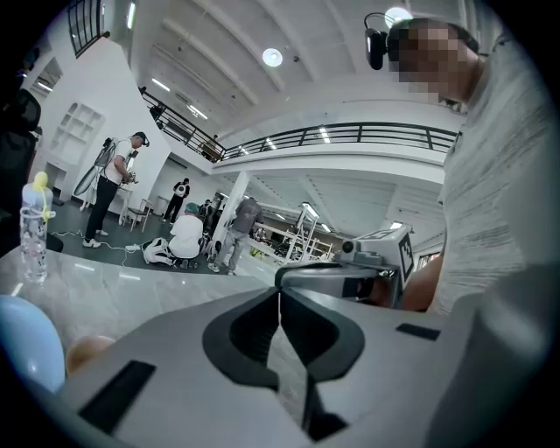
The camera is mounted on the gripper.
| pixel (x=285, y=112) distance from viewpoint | 353 centimetres |
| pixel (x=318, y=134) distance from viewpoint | 249 centimetres |
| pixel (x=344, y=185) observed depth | 263 centimetres |
